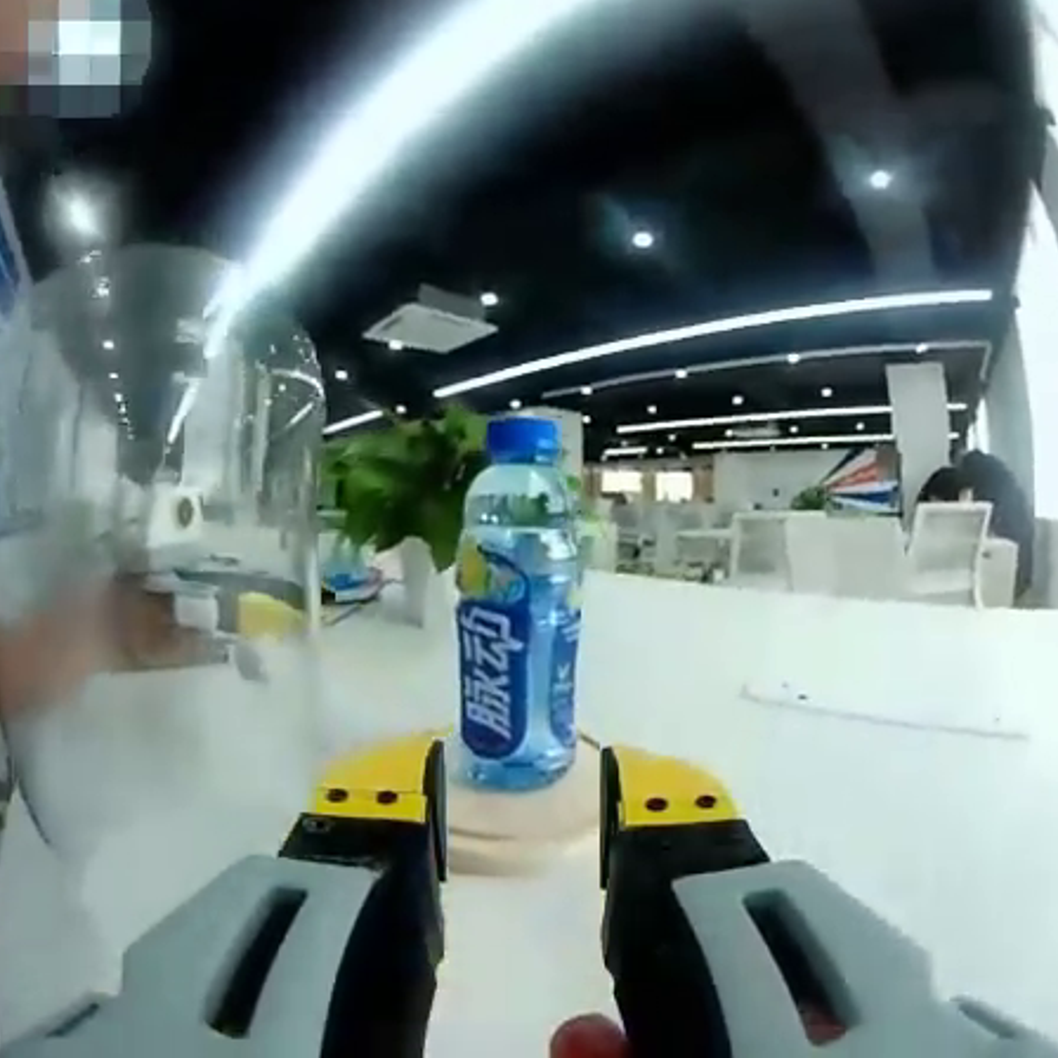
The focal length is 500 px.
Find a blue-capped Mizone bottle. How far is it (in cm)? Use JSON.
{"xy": [520, 634], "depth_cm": 24.5}
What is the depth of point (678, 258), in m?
3.081
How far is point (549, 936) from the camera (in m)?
0.146
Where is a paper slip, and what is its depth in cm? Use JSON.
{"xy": [884, 712], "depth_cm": 32.7}
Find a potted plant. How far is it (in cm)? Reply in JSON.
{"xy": [400, 492], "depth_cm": 58.9}
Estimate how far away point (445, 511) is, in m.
0.618
